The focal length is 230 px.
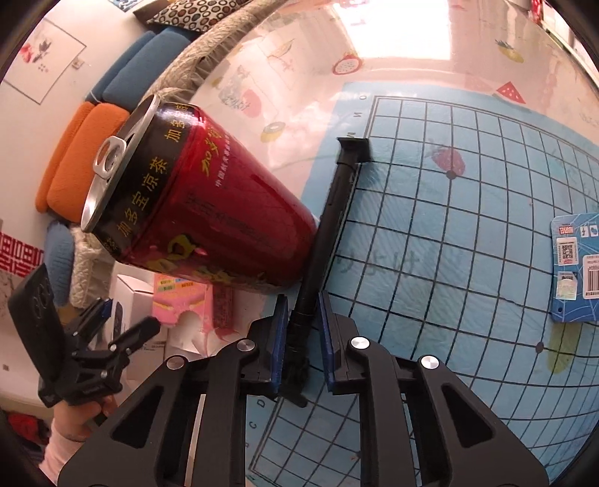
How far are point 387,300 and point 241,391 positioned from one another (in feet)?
0.31

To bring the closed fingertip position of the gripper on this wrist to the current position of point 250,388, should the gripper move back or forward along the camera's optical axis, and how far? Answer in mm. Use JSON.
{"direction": "back", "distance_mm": 68}

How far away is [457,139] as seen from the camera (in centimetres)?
12.7

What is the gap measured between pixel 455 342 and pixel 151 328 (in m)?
0.25

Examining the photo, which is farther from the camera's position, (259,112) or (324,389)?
(259,112)

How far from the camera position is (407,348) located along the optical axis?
11.0cm

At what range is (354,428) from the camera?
106 millimetres

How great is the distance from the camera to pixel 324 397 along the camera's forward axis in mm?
121

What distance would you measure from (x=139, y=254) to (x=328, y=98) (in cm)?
20.6

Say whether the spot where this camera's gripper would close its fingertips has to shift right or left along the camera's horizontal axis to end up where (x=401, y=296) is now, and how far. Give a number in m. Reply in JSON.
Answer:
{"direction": "right", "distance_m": 0.056}

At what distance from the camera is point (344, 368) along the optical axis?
67 mm

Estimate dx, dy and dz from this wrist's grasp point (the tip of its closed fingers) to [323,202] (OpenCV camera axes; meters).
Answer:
(0.014, -0.066, 0.029)

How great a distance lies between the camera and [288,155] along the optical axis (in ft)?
0.61

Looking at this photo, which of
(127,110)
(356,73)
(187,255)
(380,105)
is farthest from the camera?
(127,110)

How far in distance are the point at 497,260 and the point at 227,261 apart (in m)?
0.15

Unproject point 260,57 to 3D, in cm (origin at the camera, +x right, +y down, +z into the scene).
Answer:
(-7.1, -32.1, 28.9)

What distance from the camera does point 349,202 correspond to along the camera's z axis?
0.492ft

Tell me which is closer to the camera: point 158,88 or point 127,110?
point 158,88

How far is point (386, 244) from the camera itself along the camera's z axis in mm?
133

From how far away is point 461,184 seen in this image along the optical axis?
12.0cm

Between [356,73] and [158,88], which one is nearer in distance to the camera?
[356,73]

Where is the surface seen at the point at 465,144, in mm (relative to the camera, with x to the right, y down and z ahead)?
(118, -73, 123)

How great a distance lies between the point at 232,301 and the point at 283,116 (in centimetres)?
18.0

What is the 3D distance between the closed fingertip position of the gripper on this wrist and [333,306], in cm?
1.9

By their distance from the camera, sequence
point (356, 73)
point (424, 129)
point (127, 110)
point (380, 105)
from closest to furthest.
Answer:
1. point (424, 129)
2. point (380, 105)
3. point (356, 73)
4. point (127, 110)

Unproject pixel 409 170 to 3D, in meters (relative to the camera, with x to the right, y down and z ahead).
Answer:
(0.072, -0.051, 0.138)

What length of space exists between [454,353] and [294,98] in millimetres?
262
